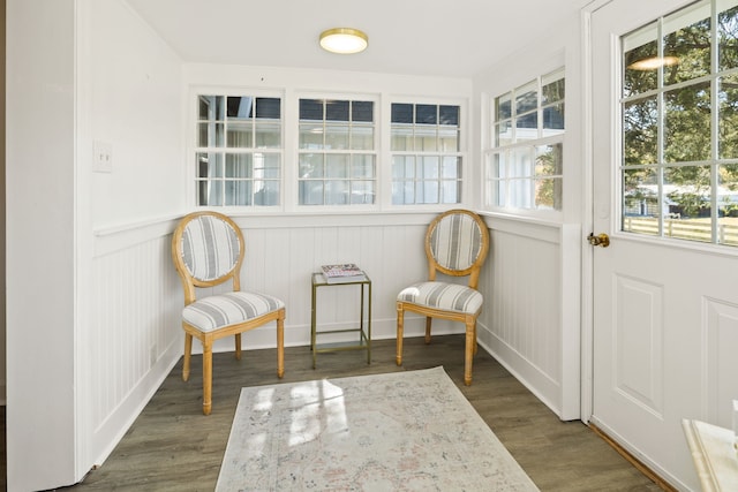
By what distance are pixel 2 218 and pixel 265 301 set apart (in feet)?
4.84

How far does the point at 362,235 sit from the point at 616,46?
2.08 meters

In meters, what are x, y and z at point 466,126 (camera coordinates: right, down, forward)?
(0.85, -1.04, 3.49)

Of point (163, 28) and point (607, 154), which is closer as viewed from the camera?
point (607, 154)

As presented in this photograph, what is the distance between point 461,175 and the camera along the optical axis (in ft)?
11.6

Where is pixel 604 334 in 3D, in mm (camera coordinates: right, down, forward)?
(1213, 457, 2066)

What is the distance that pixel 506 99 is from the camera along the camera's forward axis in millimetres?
3074

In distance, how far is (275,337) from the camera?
3291mm

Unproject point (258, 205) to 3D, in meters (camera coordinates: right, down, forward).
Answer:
(-0.89, -0.33, 3.26)

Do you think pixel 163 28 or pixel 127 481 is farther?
pixel 163 28

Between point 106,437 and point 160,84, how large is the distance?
207cm

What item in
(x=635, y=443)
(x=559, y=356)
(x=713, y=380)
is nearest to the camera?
(x=713, y=380)

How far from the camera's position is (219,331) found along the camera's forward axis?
2.35m

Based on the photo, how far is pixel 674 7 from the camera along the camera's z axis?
1.64 m

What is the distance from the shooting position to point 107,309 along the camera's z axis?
1936 millimetres

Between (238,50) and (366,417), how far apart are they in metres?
2.51

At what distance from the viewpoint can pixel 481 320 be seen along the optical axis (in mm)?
3404

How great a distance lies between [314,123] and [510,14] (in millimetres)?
1657

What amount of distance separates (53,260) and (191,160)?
1631 millimetres

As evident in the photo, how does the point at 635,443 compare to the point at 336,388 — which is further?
the point at 336,388

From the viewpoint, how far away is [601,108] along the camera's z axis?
2033 mm

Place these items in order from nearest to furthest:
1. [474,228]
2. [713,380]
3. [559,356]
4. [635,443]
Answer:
[713,380], [635,443], [559,356], [474,228]

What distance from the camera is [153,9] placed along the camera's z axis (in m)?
2.17
